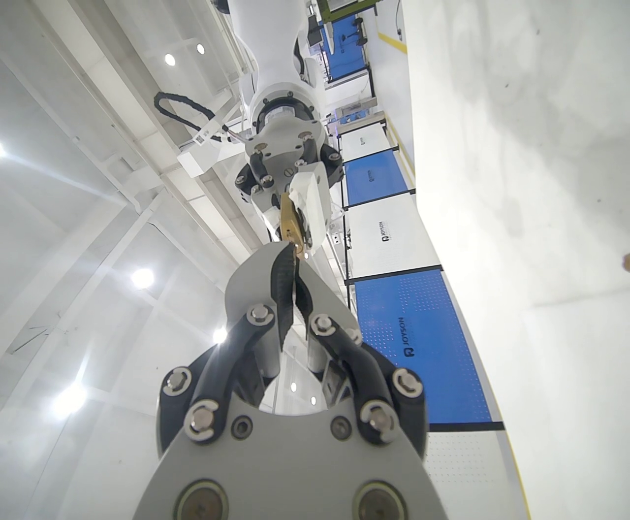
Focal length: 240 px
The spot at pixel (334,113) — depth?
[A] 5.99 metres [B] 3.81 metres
A
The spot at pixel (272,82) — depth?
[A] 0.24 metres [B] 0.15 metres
A
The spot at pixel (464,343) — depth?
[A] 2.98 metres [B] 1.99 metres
B
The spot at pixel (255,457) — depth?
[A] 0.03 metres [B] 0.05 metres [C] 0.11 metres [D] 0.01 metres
B
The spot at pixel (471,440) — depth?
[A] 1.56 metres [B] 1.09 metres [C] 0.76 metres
A
